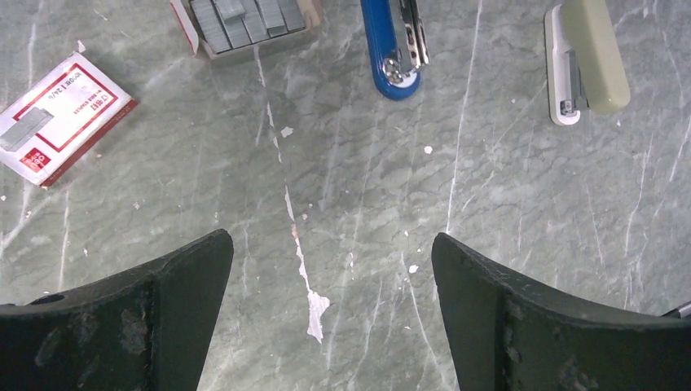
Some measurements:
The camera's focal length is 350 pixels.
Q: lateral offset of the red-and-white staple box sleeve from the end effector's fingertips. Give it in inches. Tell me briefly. It comes to 5.9 inches left.
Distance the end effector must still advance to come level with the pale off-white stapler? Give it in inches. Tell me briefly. 7.5 inches ahead.
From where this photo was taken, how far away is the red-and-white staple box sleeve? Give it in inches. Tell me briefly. It's roughly 7.5 inches from the lens.
